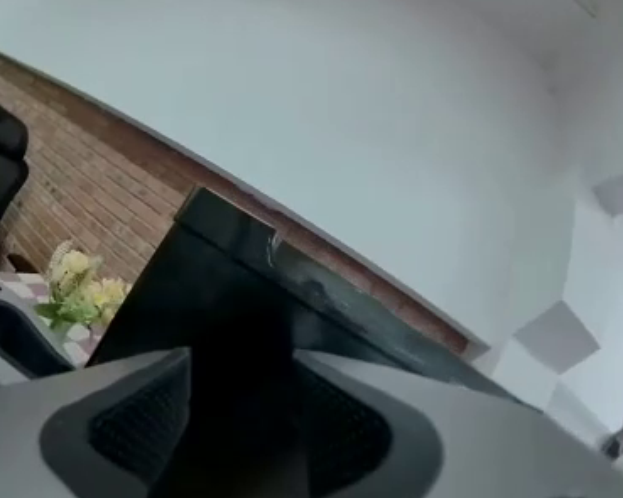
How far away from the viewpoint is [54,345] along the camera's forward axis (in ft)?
0.450

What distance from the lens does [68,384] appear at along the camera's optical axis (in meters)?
0.050

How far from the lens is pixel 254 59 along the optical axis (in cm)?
86.8

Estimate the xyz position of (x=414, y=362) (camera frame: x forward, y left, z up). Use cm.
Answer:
(16.8, -7.1, -7.5)

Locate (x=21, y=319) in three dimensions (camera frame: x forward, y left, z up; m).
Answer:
(0.118, 0.225, -0.066)

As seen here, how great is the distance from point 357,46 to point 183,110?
31.47 inches

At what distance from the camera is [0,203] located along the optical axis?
1.889 ft

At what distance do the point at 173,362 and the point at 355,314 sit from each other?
0.103m

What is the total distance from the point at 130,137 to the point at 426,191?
123.4 cm

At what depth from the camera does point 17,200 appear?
0.735m

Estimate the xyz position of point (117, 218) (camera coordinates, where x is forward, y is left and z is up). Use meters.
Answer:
(0.835, 0.782, 0.116)

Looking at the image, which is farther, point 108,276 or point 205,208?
point 108,276

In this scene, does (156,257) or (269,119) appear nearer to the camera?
(156,257)

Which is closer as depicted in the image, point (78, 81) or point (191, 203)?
point (191, 203)

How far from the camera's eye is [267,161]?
82.8 cm

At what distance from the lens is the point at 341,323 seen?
0.494 ft

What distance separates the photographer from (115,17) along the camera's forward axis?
79.6 centimetres

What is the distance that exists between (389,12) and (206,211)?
5.010 feet

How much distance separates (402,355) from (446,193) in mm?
913

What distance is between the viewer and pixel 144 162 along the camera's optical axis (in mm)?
876

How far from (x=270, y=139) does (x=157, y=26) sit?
0.914 meters
